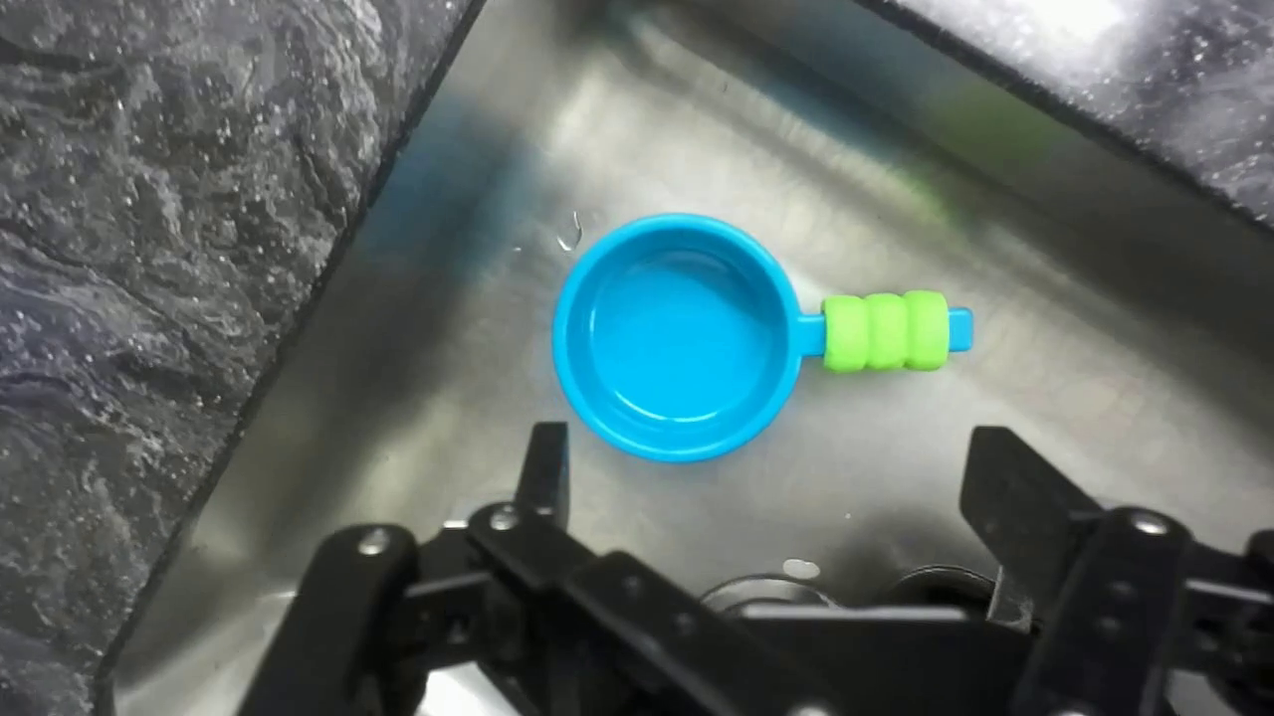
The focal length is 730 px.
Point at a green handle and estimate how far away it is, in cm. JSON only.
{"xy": [887, 331], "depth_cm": 32.0}
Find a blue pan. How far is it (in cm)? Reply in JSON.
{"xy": [679, 339], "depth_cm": 37.8}
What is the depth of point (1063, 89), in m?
0.22
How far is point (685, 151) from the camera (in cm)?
36.9
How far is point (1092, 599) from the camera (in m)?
0.09
